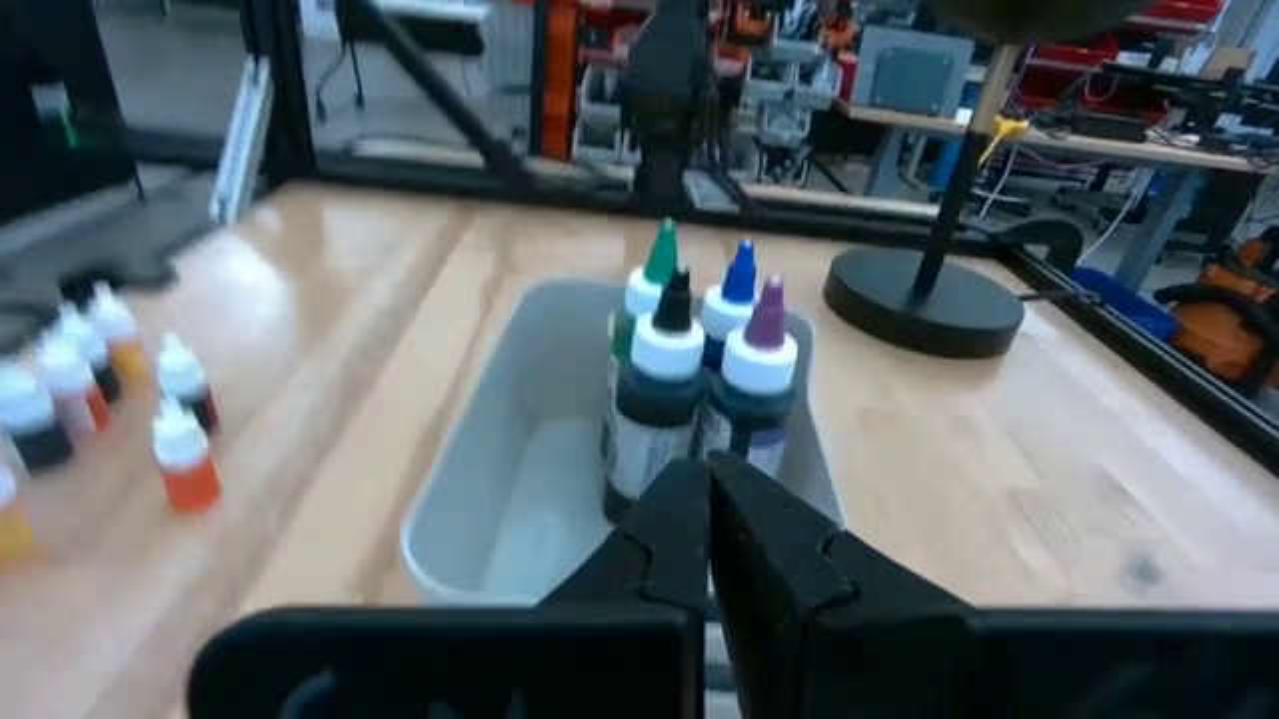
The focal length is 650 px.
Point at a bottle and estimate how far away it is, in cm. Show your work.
Position in the image: (664, 372)
Endpoints: (616, 391), (699, 403)
Size in pixels = √((699 - 616)² + (403 - 391)²) = 84 px
True size ≈ 3.4 cm
Depth = focal length · true size / size in pixels = 650 · 3.4 / 84 = 26.3 cm
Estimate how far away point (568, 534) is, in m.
0.282
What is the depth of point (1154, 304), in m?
2.489
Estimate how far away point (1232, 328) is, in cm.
223.7
